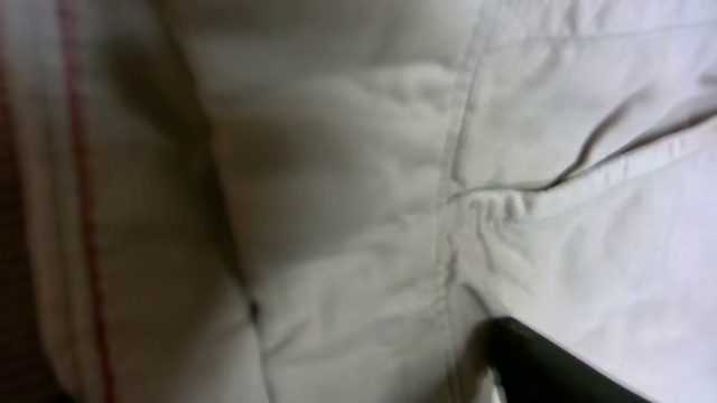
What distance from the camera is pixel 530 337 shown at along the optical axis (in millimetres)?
79

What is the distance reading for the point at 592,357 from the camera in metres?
0.145

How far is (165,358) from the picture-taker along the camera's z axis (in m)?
0.068

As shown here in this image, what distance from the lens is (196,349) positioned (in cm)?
7.1
